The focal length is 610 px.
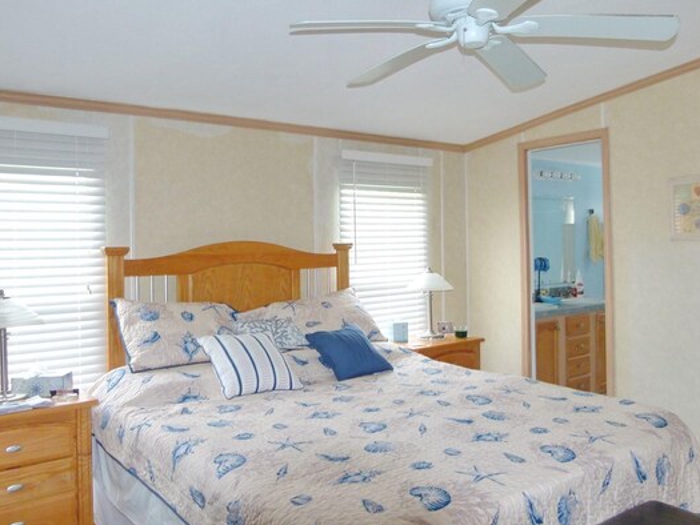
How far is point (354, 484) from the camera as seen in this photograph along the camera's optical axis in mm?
1822

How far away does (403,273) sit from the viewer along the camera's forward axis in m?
4.74

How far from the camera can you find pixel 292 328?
348cm

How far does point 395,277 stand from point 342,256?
1.99 ft

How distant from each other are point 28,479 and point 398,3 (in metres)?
2.59

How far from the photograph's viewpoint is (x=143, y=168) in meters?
3.58

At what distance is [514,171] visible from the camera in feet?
15.6

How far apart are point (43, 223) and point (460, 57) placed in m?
2.41

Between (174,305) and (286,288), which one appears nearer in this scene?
(174,305)

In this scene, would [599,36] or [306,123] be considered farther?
[306,123]

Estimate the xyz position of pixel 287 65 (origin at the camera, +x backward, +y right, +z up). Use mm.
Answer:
(-3204, -329, 1034)

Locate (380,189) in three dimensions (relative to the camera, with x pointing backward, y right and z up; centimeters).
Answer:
(-462, 23, 55)

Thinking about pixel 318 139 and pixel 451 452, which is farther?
pixel 318 139

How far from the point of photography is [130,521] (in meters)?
2.66

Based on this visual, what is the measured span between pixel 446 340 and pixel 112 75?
2660mm

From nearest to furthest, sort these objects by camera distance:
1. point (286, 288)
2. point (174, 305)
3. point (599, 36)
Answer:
point (599, 36), point (174, 305), point (286, 288)

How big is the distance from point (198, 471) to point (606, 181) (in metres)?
3.34

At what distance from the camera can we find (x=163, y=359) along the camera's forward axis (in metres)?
3.07

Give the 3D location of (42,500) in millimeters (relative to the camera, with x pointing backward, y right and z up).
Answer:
(-2717, -1335, -1031)

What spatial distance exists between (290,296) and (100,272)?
1170 millimetres

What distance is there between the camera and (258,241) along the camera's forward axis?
397 centimetres

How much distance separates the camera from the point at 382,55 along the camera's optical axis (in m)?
3.18

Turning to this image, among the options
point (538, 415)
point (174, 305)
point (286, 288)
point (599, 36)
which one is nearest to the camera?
point (599, 36)
